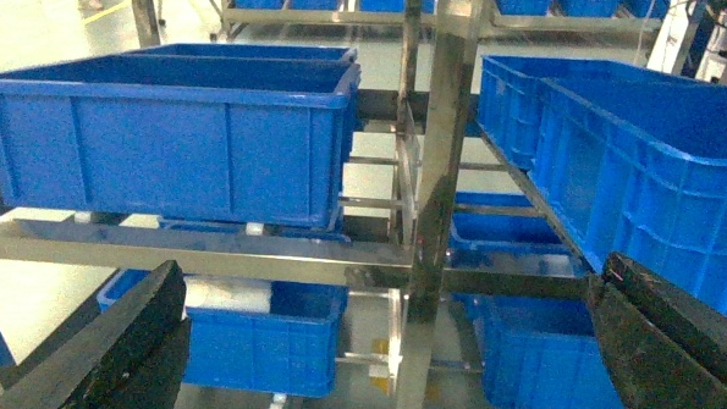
- estimated depth of the steel rack at (442,133): 48.5 cm
- the steel rack at (442,133) left-right relation to gripper: right
